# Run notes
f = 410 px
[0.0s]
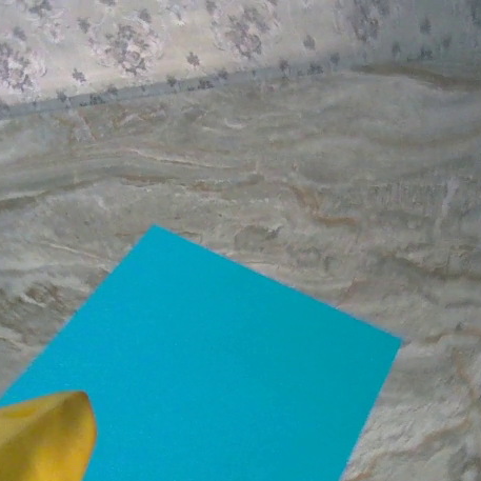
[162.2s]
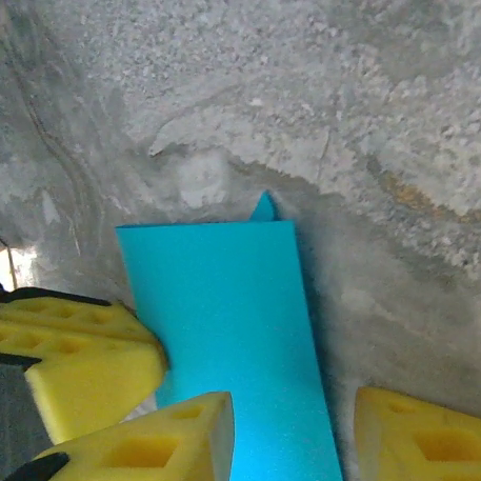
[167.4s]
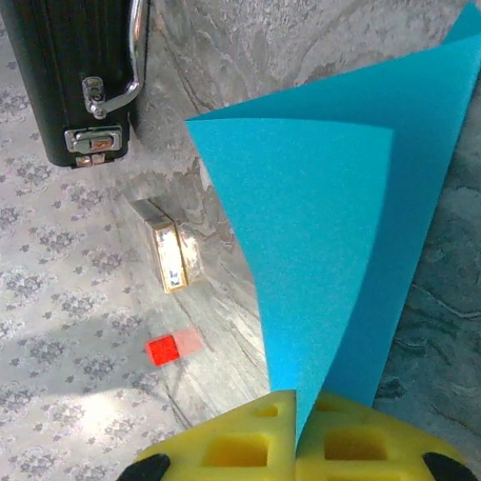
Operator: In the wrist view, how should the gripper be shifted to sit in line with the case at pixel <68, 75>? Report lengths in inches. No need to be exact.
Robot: Left: 5in, up: 3in
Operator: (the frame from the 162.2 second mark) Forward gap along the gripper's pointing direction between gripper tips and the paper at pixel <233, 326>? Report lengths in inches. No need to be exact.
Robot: Around 1in
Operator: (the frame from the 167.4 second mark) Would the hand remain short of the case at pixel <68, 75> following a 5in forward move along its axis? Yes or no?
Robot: Yes
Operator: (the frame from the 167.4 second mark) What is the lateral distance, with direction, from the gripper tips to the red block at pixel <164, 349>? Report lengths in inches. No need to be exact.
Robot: Left: 6in
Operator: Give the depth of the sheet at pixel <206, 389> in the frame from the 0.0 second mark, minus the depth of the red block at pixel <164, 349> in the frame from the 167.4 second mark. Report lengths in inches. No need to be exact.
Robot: -10in
